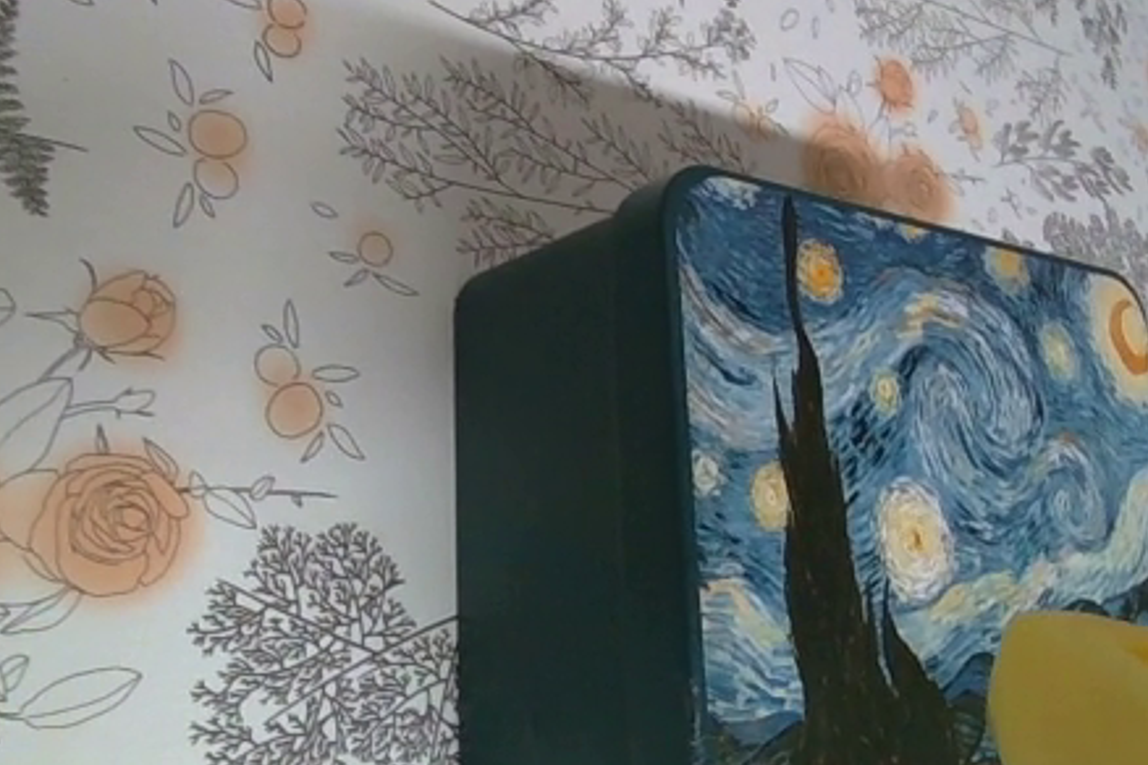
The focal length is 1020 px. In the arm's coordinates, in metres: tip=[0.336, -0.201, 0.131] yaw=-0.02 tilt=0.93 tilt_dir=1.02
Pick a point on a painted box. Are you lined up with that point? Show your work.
Painted box: pixel (784, 436)
Where the gripper would land if lowered vertically: (128, 643)
Error right in the picture ~ 0.091 m
Error up in the picture ~ 0.035 m
Picture right, in the arm's axes = (cos(yaw), sin(yaw)) = (cos(-0.02), sin(-0.02)) = (1.000, -0.020)
Picture up, in the arm's axes = (-sin(yaw), cos(yaw)) = (0.020, 1.000)
Move = error right * picture right + error up * picture up = 0.091 * (1.000, -0.020) + 0.035 * (0.020, 1.000) = (0.092, 0.033) m
New position = tip + move = (0.336, -0.201) + (0.092, 0.033) = (0.428, -0.168) m
Length of the move = sqrt(0.092**2 + 0.033**2) = 0.098 m
Lined up (within 0.02 m)? 0.098 >= 0.02, so no
